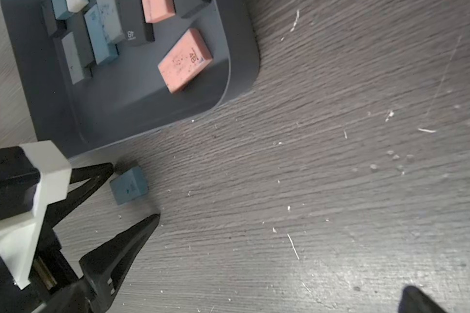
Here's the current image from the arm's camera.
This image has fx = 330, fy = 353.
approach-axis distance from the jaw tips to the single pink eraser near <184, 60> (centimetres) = 16.6
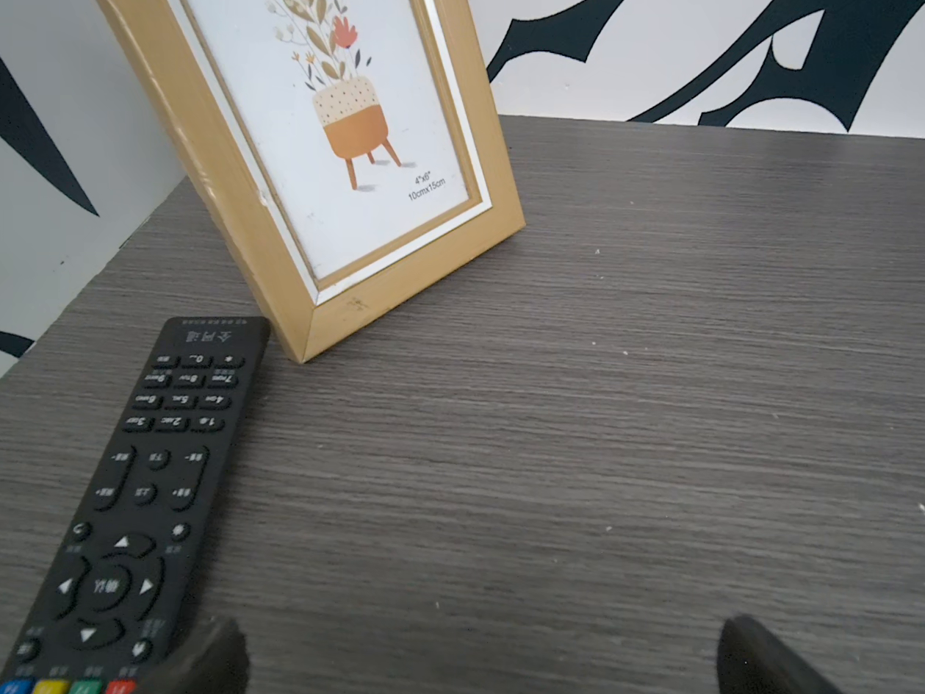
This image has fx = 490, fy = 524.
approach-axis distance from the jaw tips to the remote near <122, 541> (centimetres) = 5.5
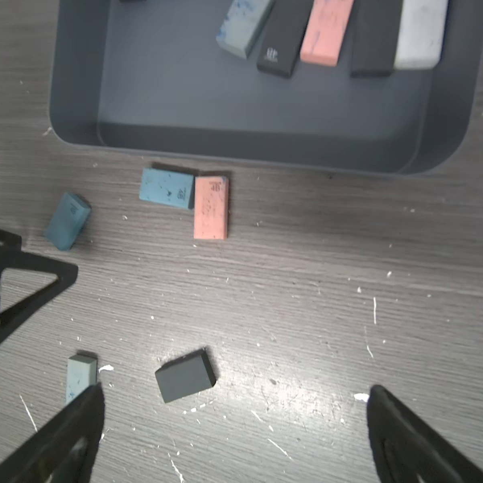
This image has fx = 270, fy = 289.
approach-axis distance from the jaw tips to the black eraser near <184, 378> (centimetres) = 8.1
